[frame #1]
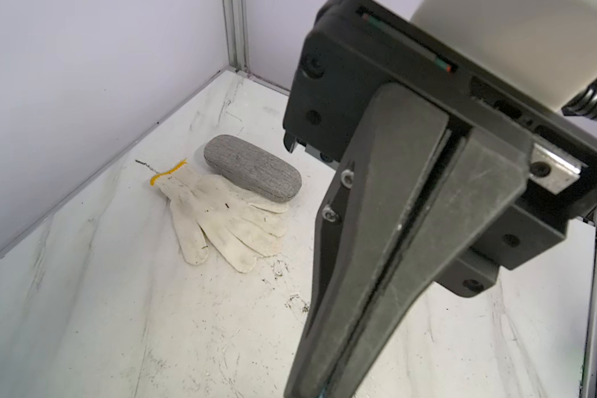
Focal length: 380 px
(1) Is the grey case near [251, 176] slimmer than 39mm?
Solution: no
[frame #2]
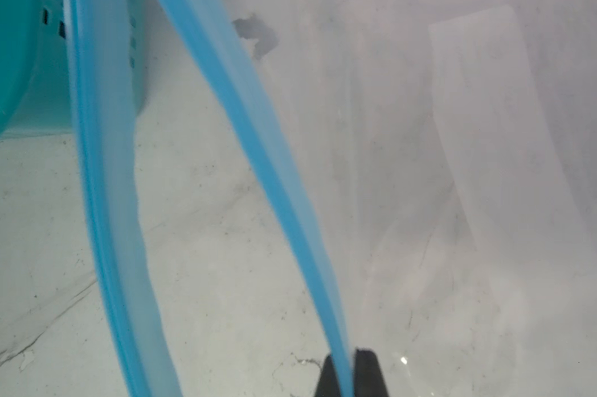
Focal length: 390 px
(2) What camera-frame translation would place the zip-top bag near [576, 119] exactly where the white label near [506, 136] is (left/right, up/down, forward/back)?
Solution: left: 34mm, then down: 8mm, then forward: 3mm
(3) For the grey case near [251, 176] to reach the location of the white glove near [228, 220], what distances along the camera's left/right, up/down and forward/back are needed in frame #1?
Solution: left: 30mm, then down: 63mm, then back: 18mm
